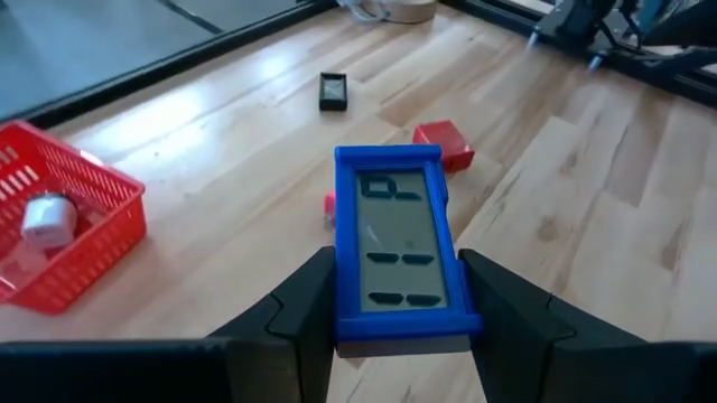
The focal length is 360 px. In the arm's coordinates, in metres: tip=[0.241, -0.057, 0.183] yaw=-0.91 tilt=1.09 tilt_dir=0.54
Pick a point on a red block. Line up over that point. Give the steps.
Red block: at (439, 133)
Going straight down, the gripper lands at: (394, 267)
Offset right in the picture ≈ 0.107 m
Offset up in the picture ≈ 0.264 m
Picture right, in the arm's axes = (cos(yaw), sin(yaw)) = (cos(-0.91), sin(-0.91)) = (0.614, -0.790)
Picture up, in the arm's axes = (-sin(yaw), cos(yaw)) = (0.790, 0.614)
Move = offset right × picture right + offset up × picture up = 0.107 × (0.614, -0.790) + 0.264 × (0.790, 0.614) = (0.274, 0.078) m
Target = tip + move = (0.241, -0.057) + (0.274, 0.078) = (0.515, 0.021) m
Distance to move = √(0.274² + 0.078²) = 0.285 m
Already lined up (within 0.02 m)? 0.285 ≥ 0.02, so no
